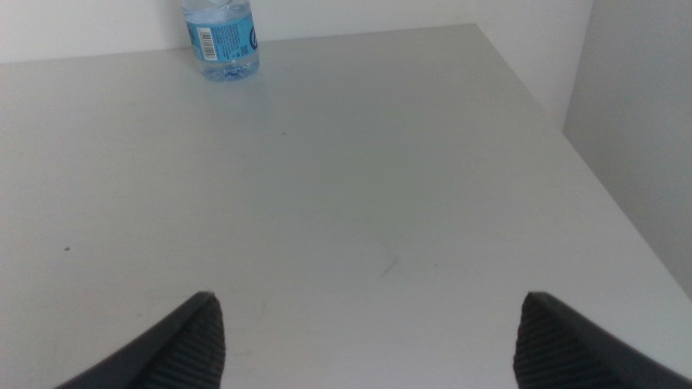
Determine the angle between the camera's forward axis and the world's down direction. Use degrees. 52
